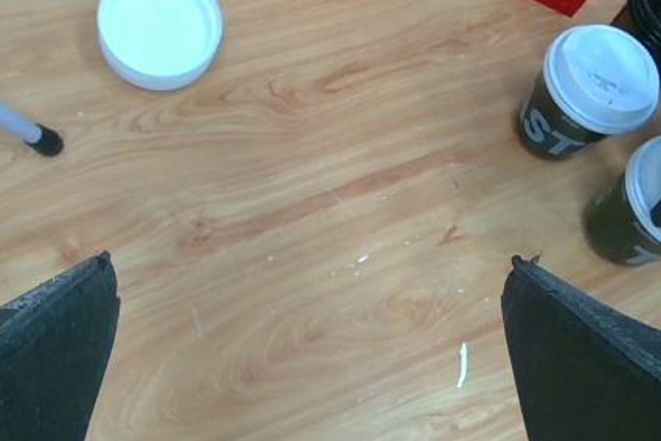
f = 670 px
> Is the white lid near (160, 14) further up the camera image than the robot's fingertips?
yes
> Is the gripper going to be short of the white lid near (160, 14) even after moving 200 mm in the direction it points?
yes
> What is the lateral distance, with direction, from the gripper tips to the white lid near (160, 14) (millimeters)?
119 mm to the left
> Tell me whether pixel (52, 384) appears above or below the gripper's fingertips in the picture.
below
